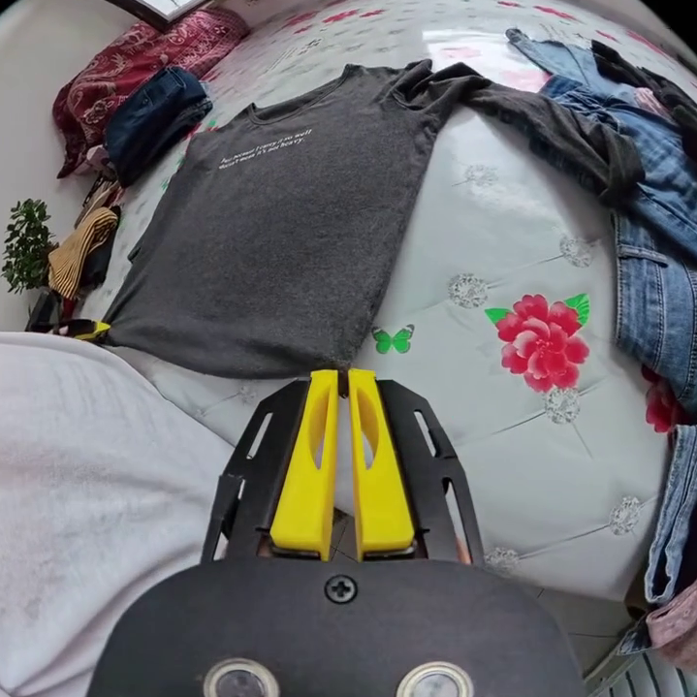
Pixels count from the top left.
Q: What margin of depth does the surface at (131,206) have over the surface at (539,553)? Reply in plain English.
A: With the surface at (539,553) set to zero depth, the surface at (131,206) sits at 50.7 centimetres.
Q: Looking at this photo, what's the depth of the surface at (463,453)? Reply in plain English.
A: The camera depth at the surface at (463,453) is 19.3 centimetres.
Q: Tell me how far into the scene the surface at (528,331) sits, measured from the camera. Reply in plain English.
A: From the viewpoint of this photo, the surface at (528,331) is 19.8 centimetres away.
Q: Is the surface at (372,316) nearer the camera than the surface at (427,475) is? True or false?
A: False.
